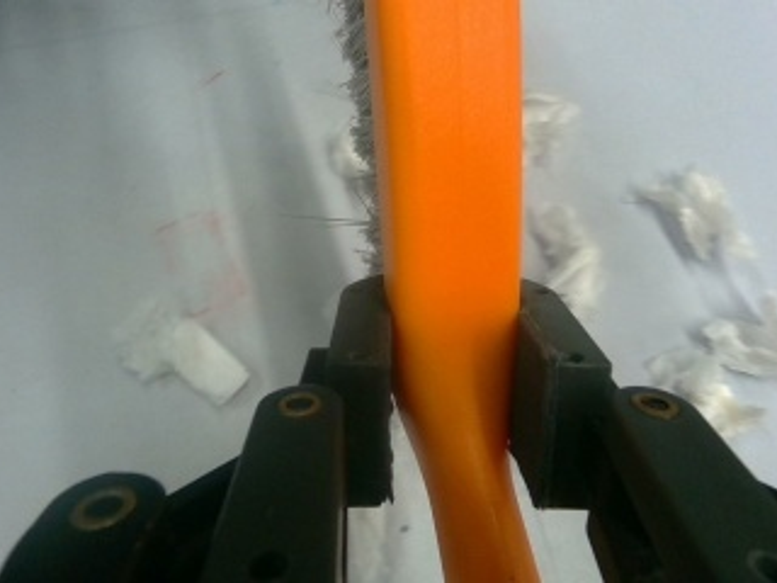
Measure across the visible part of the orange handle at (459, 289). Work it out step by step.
Physical span ≈ 2.2 cm
Endpoints: (389, 292), (518, 287)
Span in pixels = √((518 − 389)² + (292 − 287)²) = 129 px
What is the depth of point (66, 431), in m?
0.194
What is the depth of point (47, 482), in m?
0.188
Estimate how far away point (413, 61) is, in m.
0.079
